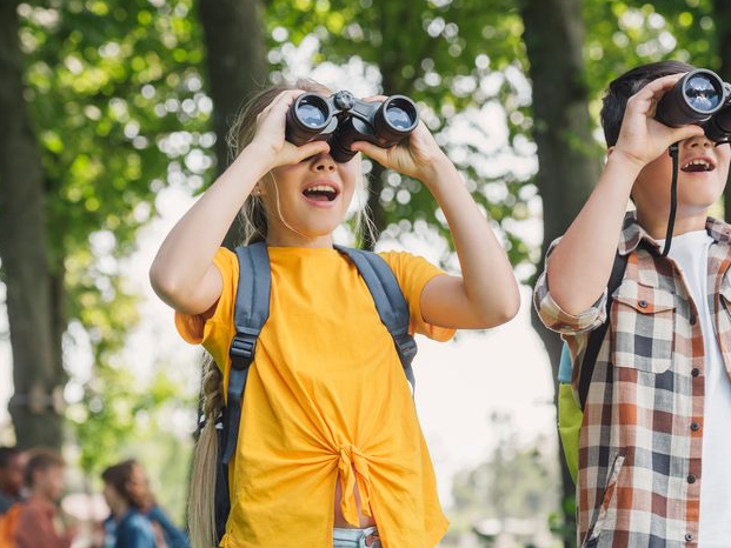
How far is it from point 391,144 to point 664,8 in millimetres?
7654

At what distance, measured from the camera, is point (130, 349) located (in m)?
23.5

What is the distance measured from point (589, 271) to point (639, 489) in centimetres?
52

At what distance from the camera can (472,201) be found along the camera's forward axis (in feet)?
10.6

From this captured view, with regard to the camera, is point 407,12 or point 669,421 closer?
point 669,421

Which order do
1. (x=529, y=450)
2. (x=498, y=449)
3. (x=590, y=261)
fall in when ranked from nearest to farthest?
(x=590, y=261), (x=529, y=450), (x=498, y=449)

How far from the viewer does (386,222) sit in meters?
13.9

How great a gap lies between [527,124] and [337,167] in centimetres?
924

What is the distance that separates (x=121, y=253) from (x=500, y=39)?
783 centimetres

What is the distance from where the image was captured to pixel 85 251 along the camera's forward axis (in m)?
18.0

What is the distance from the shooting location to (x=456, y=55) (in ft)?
45.9

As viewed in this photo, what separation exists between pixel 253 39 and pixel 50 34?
5686 mm

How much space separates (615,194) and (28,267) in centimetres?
917

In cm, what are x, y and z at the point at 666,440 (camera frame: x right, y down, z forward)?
(69, 38, 312)

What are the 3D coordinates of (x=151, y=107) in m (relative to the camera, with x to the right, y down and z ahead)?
(-2.48, -1.93, 15.88)

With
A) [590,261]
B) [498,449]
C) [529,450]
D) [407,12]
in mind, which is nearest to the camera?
[590,261]

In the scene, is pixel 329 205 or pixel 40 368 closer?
pixel 329 205

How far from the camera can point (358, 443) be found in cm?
313

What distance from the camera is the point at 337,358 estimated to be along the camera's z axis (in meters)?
3.20

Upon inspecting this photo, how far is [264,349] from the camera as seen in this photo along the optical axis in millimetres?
3197

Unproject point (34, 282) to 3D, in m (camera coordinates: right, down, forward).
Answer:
(-2.78, 0.07, 11.54)

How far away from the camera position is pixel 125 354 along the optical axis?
77.0 ft
